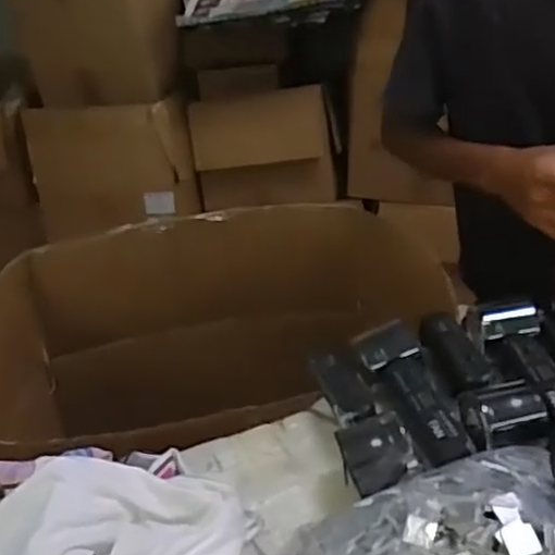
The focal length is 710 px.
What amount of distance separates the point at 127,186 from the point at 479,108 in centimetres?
122.2

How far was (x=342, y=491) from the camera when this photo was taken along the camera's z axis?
0.585 meters

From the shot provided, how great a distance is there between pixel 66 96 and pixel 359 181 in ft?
2.650

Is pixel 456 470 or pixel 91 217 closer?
pixel 456 470

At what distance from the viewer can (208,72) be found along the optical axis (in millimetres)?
1894

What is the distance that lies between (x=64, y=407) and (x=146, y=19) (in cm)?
102.7

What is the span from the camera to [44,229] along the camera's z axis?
6.408 ft

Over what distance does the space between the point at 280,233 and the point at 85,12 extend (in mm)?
977

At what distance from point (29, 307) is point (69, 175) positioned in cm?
95.0

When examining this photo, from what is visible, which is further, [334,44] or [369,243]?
[334,44]

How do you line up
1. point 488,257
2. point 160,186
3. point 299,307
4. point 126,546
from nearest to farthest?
point 126,546, point 488,257, point 299,307, point 160,186

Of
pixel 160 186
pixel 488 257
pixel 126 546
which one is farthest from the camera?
pixel 160 186

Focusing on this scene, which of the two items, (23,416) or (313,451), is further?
(23,416)

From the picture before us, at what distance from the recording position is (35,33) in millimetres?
1761

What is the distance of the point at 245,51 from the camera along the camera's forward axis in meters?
1.792

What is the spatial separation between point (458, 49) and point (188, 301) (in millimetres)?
591

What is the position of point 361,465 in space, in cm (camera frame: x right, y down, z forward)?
(6.5, 14.5, 55.5)

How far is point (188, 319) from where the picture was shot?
1224 mm

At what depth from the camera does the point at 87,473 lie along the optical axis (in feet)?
1.728

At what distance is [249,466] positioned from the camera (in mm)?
625

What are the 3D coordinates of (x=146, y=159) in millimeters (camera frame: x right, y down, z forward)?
(-343, -308, 1830)

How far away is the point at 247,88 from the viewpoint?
1.833 metres

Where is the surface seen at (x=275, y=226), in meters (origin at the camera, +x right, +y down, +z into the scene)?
(-0.003, -0.079, 1.102)
